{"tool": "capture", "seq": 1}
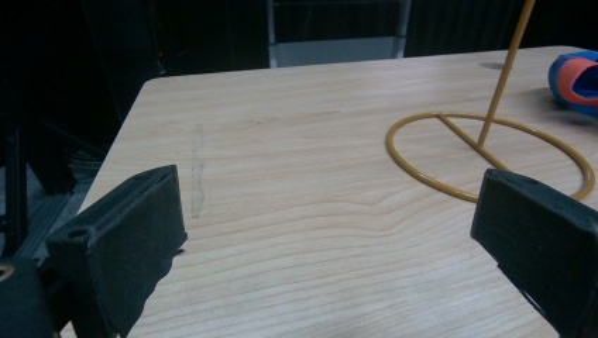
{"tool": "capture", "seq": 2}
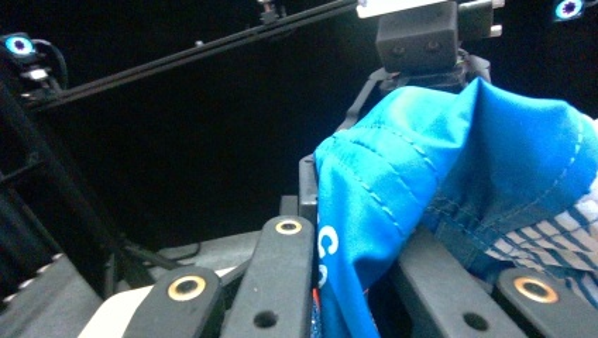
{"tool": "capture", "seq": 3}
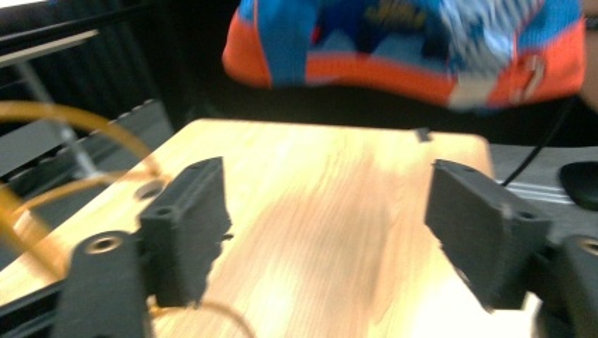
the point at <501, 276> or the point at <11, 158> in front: point at <501, 276>
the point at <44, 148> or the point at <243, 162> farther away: point at <44, 148>
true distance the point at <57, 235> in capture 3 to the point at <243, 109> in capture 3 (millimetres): 1224
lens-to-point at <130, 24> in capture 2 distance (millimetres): 1088
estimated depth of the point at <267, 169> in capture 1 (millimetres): 254
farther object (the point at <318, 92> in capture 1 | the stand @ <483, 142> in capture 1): point at <318, 92> in capture 1
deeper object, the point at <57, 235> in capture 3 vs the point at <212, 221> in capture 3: point at <57, 235> in capture 3
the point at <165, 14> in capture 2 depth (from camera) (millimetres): 1062
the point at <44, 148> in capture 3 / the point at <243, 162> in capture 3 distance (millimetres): 1529
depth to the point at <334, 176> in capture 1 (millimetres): 244
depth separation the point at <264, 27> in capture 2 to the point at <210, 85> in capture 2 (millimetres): 162
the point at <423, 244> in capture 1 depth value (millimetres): 183
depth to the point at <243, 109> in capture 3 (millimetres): 1595
